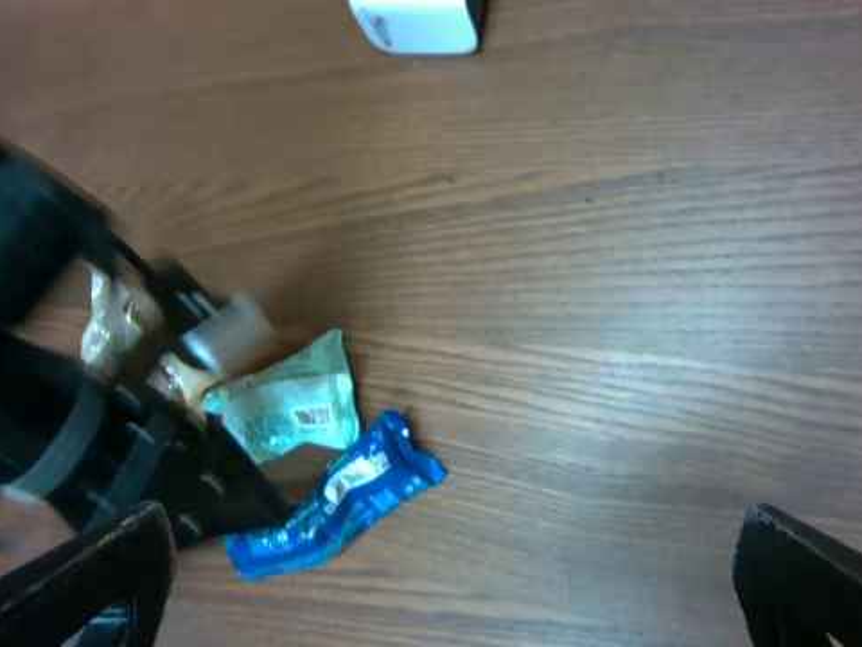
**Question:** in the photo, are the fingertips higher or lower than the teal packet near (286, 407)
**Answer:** lower

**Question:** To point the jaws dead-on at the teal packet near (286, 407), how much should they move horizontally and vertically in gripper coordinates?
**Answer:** left 11.8cm and down 15.5cm

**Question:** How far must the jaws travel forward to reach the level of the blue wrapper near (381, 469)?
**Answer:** 23.5cm

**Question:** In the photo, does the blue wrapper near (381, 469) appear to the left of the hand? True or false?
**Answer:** true

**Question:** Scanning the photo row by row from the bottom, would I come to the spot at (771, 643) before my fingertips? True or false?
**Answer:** true

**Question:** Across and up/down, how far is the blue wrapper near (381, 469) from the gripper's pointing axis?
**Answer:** left 4.7cm and down 17.7cm

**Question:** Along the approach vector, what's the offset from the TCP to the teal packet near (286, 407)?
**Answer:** 27.6cm

